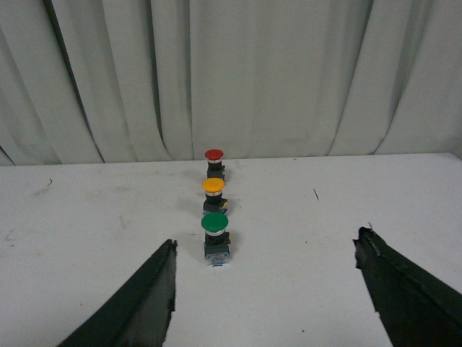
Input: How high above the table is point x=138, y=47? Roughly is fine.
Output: roughly 267 mm
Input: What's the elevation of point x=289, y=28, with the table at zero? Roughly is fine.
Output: roughly 293 mm
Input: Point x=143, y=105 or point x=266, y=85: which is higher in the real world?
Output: point x=266, y=85
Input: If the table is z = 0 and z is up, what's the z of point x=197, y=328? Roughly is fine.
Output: roughly 0 mm
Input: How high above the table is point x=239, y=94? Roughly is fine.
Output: roughly 167 mm
